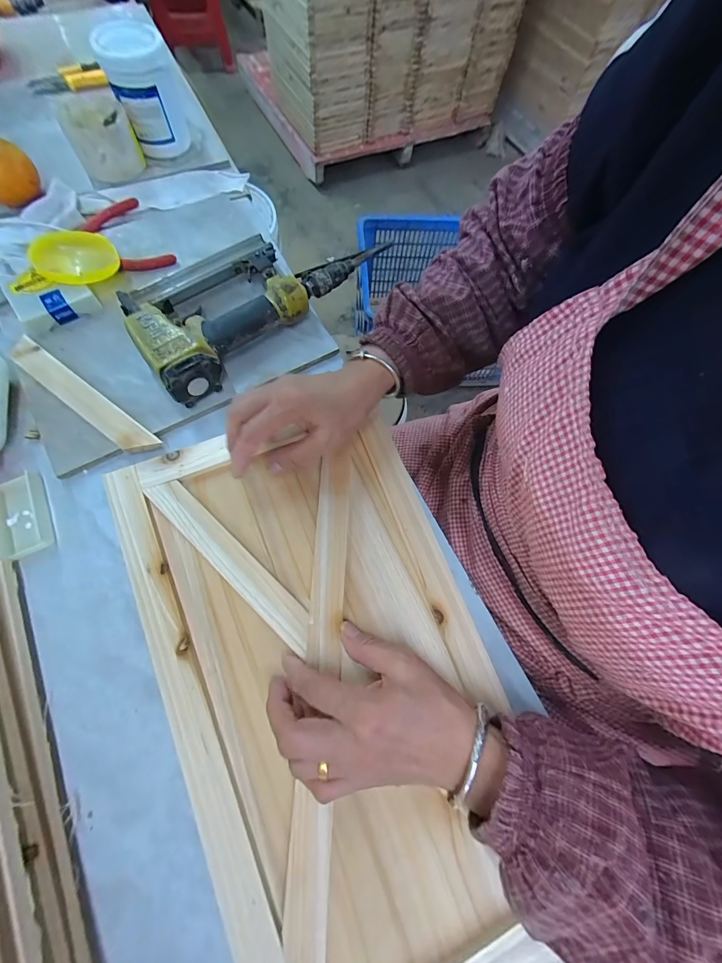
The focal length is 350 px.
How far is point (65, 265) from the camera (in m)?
0.370
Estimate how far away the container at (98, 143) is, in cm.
44.4
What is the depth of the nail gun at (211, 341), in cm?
37.6
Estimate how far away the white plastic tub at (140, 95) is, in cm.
45.0
